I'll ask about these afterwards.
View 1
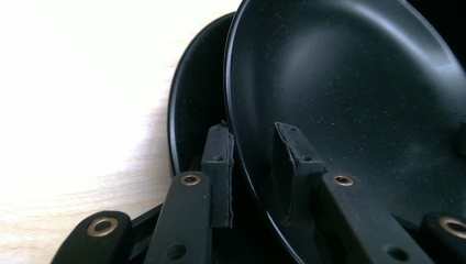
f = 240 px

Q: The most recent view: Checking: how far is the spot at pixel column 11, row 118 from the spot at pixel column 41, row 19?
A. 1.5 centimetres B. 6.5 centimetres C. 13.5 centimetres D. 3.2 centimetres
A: B. 6.5 centimetres
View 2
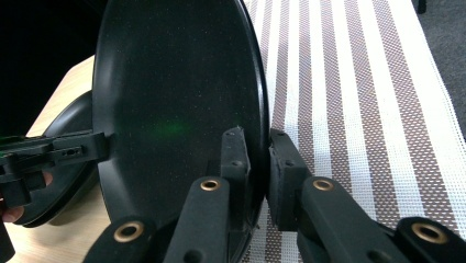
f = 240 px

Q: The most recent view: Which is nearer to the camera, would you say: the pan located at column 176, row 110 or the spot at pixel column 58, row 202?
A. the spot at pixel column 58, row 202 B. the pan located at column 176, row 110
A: B. the pan located at column 176, row 110
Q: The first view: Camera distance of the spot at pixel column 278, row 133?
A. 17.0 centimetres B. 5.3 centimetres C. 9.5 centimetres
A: C. 9.5 centimetres
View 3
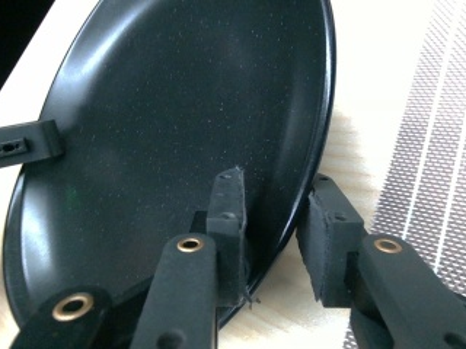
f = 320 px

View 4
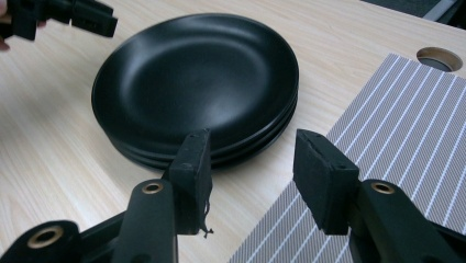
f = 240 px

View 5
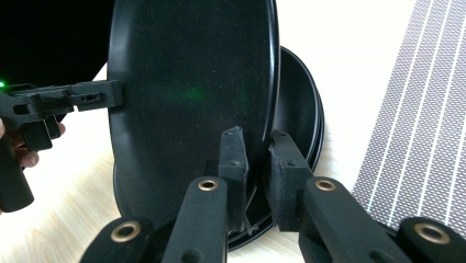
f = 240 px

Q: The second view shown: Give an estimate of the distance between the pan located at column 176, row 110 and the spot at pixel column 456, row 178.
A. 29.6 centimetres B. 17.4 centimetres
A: B. 17.4 centimetres
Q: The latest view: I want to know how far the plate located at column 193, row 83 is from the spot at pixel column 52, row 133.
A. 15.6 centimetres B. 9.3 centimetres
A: A. 15.6 centimetres
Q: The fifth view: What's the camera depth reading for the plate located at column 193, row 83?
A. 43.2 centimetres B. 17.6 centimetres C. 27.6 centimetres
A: B. 17.6 centimetres
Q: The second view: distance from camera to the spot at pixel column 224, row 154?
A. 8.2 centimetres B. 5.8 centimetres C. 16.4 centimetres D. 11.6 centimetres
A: A. 8.2 centimetres
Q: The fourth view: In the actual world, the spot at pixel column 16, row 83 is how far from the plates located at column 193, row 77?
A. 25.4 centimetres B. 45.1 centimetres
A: A. 25.4 centimetres
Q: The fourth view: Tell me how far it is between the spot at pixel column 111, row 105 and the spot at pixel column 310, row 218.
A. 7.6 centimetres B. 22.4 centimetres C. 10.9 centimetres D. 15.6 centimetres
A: B. 22.4 centimetres
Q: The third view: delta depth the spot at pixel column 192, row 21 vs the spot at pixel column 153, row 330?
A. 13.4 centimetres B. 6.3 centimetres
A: A. 13.4 centimetres
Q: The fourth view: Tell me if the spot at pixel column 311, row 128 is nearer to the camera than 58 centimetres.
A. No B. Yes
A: B. Yes
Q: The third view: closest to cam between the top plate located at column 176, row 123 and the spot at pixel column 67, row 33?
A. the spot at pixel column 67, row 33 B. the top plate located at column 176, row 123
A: B. the top plate located at column 176, row 123
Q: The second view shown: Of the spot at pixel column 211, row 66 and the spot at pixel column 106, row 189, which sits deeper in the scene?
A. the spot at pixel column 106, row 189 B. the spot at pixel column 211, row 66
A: A. the spot at pixel column 106, row 189
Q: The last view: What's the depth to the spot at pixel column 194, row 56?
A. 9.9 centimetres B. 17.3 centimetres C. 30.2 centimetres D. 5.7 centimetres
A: B. 17.3 centimetres
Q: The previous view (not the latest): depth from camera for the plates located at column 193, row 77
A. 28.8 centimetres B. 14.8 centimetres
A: A. 28.8 centimetres
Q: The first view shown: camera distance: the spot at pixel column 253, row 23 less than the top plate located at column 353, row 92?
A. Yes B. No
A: A. Yes
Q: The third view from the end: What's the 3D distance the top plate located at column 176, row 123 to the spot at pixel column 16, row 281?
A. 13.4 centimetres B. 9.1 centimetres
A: A. 13.4 centimetres
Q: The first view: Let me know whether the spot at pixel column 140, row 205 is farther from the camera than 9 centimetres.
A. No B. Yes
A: B. Yes
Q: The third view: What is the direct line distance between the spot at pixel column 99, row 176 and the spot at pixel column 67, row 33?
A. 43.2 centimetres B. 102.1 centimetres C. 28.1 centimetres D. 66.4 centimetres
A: C. 28.1 centimetres
